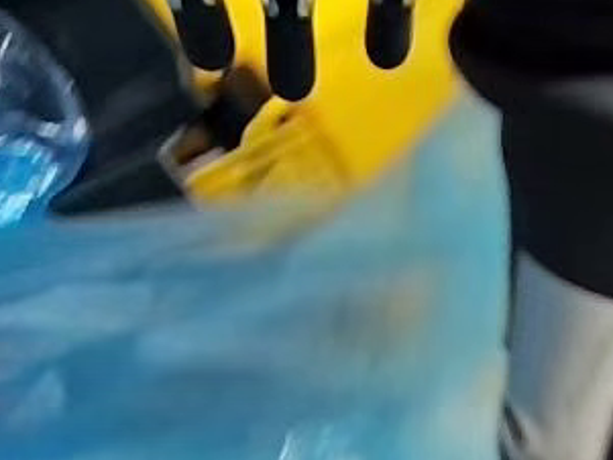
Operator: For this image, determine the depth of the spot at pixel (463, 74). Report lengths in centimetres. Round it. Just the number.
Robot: 6
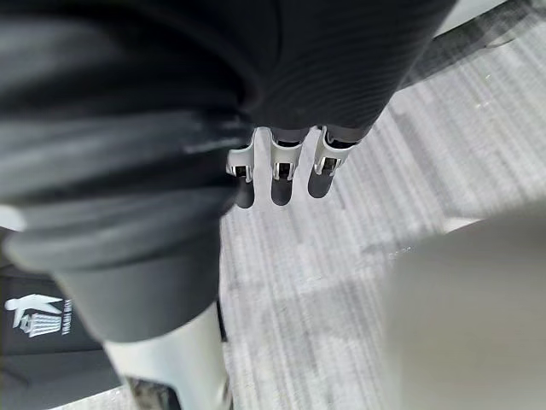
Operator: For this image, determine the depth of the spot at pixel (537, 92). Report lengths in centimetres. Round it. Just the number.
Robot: 52
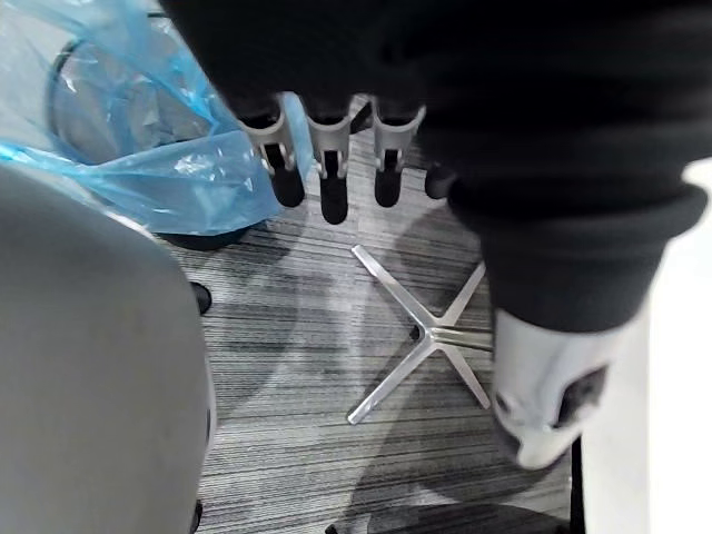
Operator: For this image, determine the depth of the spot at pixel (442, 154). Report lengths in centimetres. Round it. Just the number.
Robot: 6
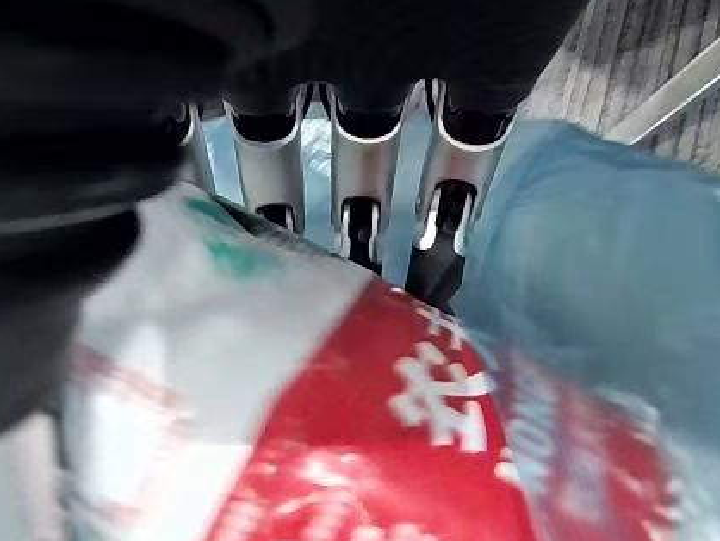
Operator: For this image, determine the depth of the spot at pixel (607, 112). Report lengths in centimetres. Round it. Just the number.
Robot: 41
